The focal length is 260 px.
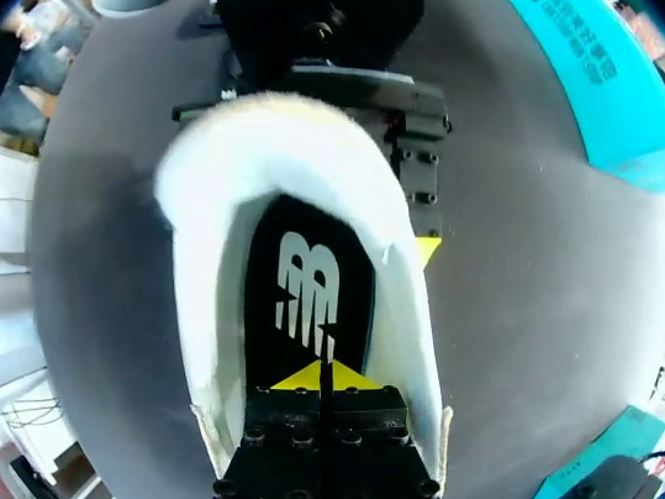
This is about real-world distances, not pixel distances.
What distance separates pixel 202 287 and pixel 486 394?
20.6 cm

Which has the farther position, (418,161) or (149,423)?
(149,423)

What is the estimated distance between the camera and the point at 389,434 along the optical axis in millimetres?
63

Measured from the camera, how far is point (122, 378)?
145mm

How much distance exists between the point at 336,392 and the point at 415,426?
0.100 feet

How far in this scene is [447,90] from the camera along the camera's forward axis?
0.519 ft

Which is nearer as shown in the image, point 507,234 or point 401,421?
point 401,421

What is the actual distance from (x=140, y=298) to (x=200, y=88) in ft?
0.540

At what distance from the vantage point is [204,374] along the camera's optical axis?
0.238ft

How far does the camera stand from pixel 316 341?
112 mm

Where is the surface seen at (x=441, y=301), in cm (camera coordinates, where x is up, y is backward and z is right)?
(-3.3, -15.4, 7.0)

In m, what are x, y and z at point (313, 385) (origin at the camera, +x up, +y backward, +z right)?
(-0.051, -0.087, -0.007)

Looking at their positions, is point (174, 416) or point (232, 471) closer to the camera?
point (232, 471)

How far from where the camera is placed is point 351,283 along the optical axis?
0.111 m

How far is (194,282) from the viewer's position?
0.218 feet

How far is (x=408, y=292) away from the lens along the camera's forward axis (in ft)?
0.207

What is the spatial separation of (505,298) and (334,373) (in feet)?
0.453
